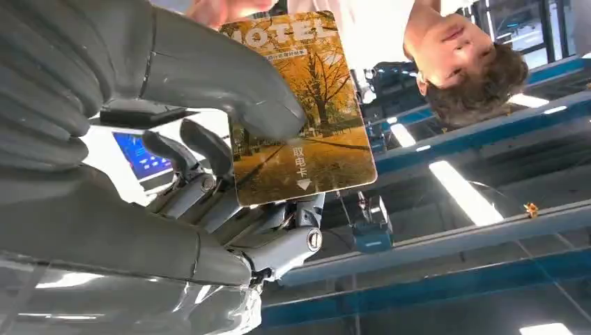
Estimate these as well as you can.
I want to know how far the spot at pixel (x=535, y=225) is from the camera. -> 210.5 cm
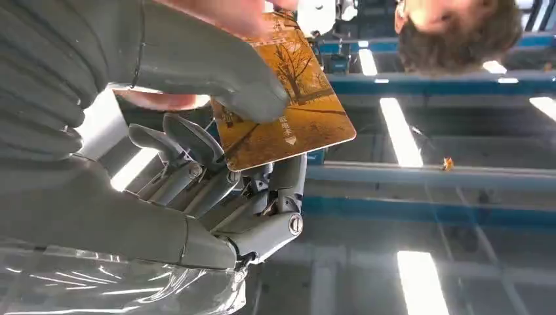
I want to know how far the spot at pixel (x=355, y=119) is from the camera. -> 367.5 cm
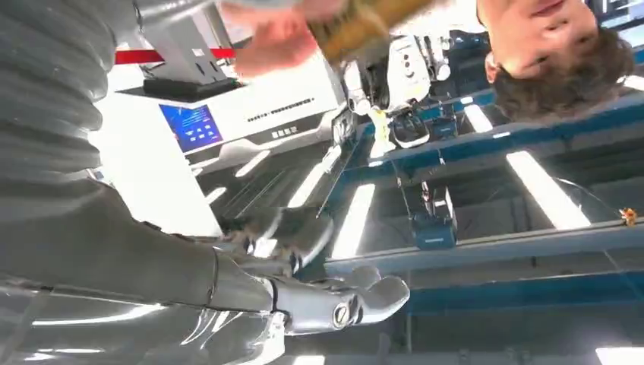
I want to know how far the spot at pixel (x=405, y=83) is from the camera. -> 180.3 cm
